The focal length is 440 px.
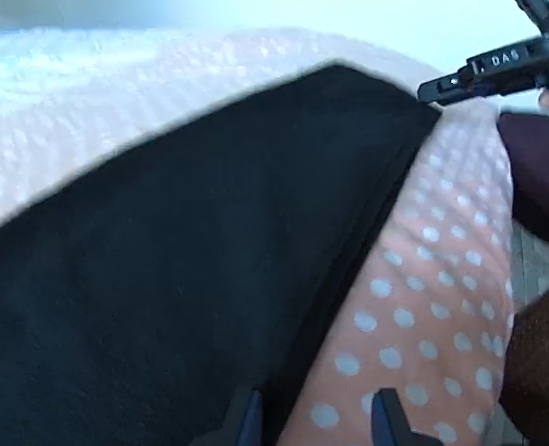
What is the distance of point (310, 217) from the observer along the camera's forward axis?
23.2 centimetres

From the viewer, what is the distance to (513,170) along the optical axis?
16.12 inches

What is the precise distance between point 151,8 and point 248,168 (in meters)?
1.768

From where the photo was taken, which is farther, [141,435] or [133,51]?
[133,51]

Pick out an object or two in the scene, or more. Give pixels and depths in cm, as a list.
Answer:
- black pants [99,290]: 17.2 cm
- pink polka-dot bedspread [397,318]: 19.3 cm

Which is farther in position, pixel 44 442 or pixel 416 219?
pixel 416 219

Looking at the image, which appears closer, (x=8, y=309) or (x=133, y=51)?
(x=8, y=309)

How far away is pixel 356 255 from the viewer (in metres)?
0.217

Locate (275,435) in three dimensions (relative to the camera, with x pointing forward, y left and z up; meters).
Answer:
(0.134, 0.000, -0.071)

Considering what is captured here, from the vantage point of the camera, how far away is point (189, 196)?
0.228m

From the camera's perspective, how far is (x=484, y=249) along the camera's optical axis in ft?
0.820

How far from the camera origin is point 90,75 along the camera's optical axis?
1.651ft

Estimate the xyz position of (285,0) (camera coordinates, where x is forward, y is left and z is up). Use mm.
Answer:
(1433, -25, 811)

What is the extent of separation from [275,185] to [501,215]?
17.8 centimetres

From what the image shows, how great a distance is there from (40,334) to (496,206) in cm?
30.9

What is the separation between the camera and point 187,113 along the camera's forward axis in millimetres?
365

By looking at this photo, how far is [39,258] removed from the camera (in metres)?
0.179

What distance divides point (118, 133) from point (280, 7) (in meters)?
1.341
